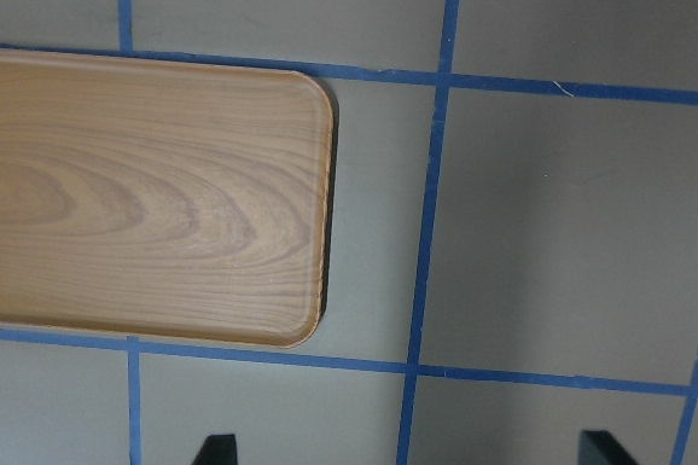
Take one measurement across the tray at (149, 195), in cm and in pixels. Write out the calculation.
Real size ≈ 22.7 cm
Edge pixels: (135, 333), (155, 61)
Apparent size = √((155 − 135)² + (333 − 61)²) = 273 px
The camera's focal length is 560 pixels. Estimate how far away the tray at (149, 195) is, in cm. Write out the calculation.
Depth = focal length × real size ÷ apparent size = 560 × 22.7 ÷ 273 = 46.6 cm
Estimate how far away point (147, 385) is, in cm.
49.7
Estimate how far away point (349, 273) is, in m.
0.466
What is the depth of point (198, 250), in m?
0.464
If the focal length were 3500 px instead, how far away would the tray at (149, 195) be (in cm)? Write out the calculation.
Depth = focal length × real size ÷ apparent size = 3500 × 22.7 ÷ 273 = 291.0 cm
